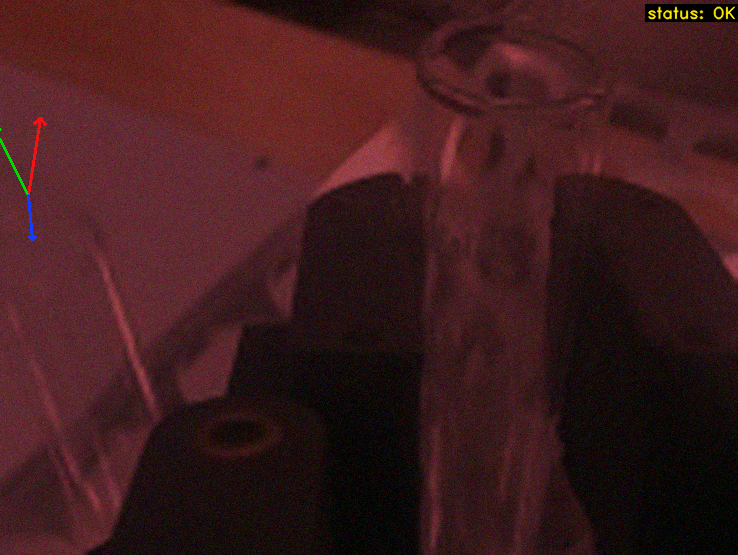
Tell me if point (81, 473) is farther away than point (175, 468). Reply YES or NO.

YES

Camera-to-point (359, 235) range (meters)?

0.092

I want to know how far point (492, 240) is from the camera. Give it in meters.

0.083

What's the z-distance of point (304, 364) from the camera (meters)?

0.078

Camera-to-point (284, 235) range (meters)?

0.192

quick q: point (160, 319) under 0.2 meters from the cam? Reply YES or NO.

NO

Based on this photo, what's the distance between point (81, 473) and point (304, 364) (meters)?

0.075

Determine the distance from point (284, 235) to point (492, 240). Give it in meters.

0.111

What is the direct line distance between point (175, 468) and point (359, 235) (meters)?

0.030

